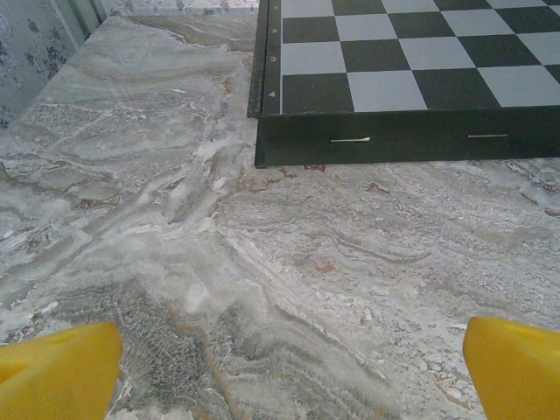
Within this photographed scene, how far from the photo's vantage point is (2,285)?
179mm

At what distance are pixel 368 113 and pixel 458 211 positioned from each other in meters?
0.07

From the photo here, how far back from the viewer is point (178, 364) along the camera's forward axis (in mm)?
150

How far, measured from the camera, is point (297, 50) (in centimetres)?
23.2

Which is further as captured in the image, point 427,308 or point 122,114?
point 122,114

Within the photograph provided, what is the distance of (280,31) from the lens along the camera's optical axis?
0.25 metres

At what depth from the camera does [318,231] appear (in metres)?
0.19

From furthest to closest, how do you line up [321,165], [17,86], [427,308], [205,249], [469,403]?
[17,86] → [321,165] → [205,249] → [427,308] → [469,403]

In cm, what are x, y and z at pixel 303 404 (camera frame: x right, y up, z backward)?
(0.8, -7.9, -13.8)

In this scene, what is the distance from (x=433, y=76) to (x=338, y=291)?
0.464 ft

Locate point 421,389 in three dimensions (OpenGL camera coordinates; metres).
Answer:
(0.056, -0.073, -0.139)

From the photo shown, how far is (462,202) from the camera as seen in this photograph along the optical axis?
0.645 feet

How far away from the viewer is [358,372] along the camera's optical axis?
0.474 ft

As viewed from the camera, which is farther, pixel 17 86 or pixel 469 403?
pixel 17 86

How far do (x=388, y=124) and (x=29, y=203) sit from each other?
22.5 centimetres

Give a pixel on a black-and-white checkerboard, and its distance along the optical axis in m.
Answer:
(411,60), 0.218 m

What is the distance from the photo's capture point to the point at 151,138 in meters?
0.25
